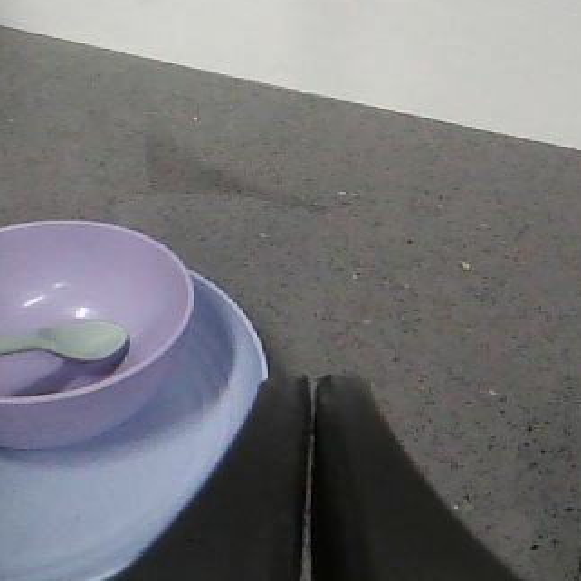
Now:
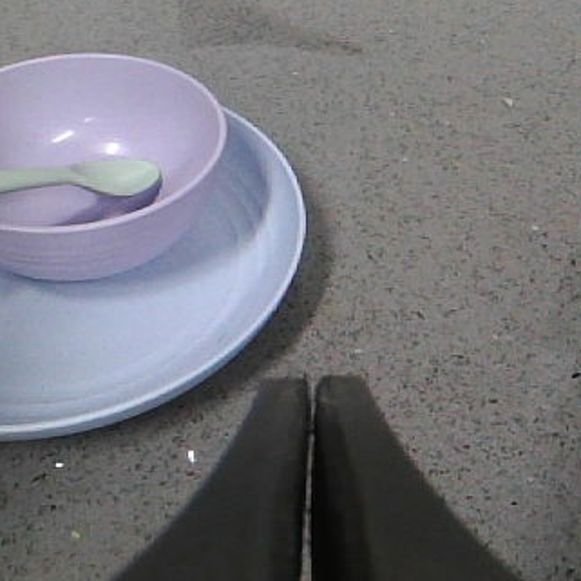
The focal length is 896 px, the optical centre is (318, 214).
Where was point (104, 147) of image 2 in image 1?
[73, 310]
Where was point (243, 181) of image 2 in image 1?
[209, 345]
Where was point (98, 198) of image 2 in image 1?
[66, 362]
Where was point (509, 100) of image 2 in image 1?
[466, 264]
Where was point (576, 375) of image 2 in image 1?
[534, 547]
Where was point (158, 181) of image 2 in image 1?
[125, 345]
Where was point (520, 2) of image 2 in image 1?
[475, 169]
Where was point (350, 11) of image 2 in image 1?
[315, 176]
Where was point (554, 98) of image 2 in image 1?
[509, 263]
